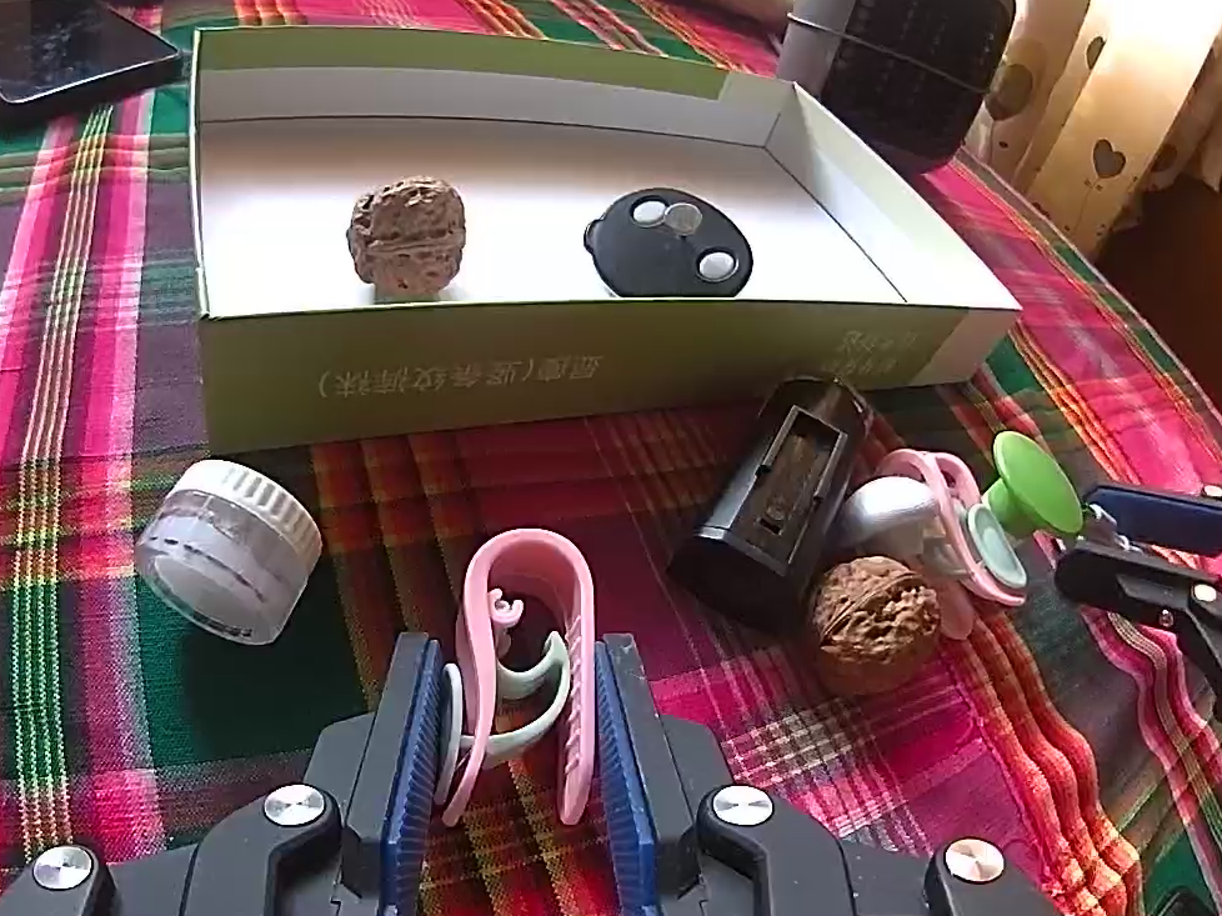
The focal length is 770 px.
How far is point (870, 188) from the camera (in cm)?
26.2
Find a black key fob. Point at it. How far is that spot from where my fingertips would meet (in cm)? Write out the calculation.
Where the fingertips would meet: at (512, 664), depth ≈ 13.1 cm
Black key fob: at (655, 244), depth ≈ 20.4 cm
Ahead = object depth - fingertip depth = 20.4 - 13.1 = 7.3 cm
Right of the fingertips ≈ 3.9 cm
Down from the fingertips ≈ -9.5 cm
Distance = √(ahead² + right² + down²) = √(7.3² + 3.9² + (-9.5)²) = 12.6 cm
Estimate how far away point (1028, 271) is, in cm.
33.2
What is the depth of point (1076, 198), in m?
0.746
